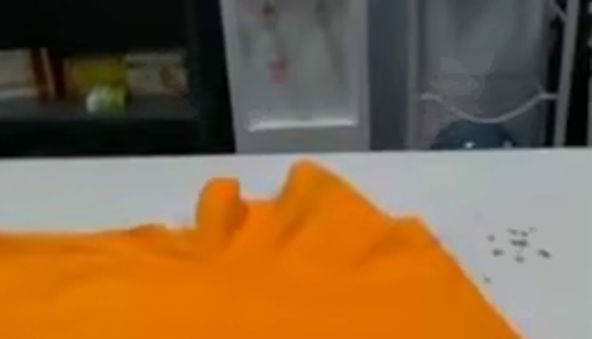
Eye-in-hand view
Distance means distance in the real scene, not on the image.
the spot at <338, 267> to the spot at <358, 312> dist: 0.05 m
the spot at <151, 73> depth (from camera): 1.89 m
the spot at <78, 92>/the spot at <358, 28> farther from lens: the spot at <78, 92>
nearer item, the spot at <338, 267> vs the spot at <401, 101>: the spot at <338, 267>
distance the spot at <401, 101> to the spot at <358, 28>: 0.41 m
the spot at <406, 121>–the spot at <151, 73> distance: 0.64 m
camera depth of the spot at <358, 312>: 0.39 m
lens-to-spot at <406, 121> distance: 1.92 m
